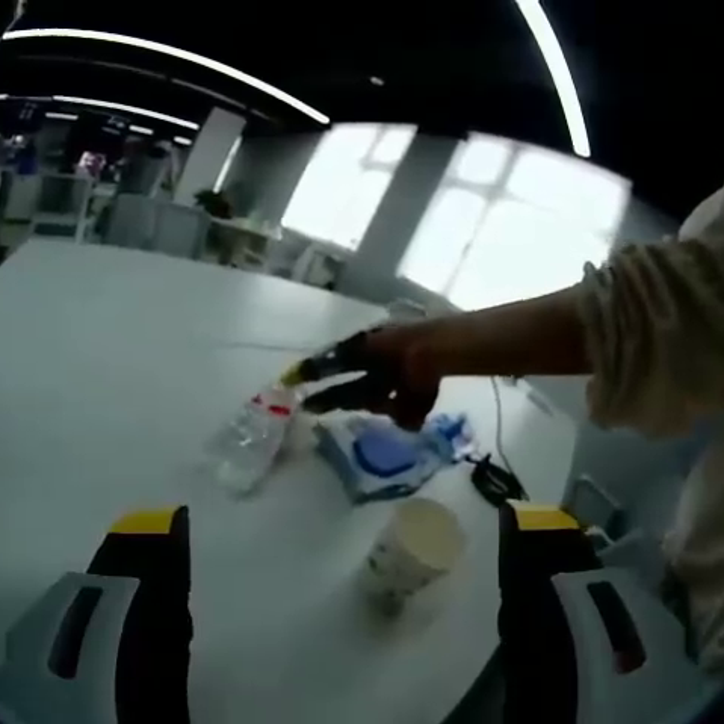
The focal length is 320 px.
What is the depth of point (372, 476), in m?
0.370
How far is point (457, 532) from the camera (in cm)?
22.0
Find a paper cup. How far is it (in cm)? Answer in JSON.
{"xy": [420, 543], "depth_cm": 19.9}
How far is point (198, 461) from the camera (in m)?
0.284
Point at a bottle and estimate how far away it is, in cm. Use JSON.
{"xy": [242, 449], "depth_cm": 27.9}
